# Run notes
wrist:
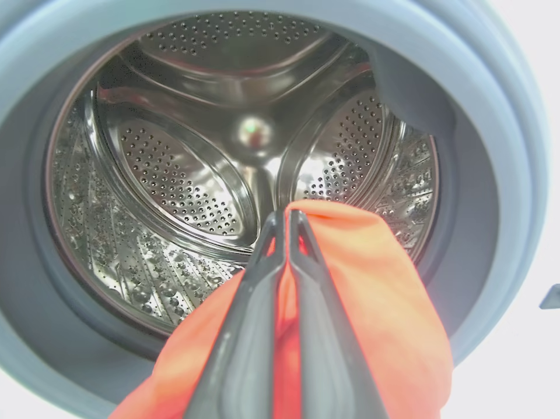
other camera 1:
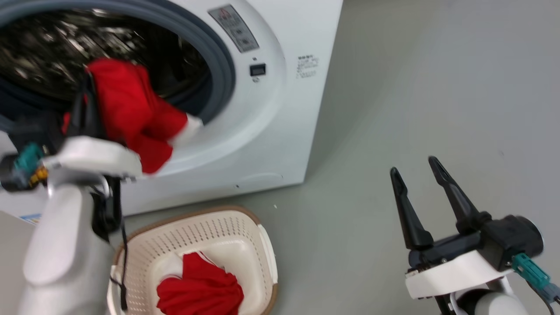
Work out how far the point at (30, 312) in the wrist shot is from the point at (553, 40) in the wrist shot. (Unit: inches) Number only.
12.3
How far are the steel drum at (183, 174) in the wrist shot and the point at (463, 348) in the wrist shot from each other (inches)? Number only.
19.6
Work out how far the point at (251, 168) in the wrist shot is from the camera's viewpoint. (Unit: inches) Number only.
20.8
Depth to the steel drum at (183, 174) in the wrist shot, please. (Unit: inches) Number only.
21.5
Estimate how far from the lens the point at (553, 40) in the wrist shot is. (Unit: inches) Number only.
4.1
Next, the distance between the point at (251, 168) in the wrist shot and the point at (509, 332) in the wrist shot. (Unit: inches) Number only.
16.9
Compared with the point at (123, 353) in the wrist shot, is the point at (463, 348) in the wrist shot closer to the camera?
Yes
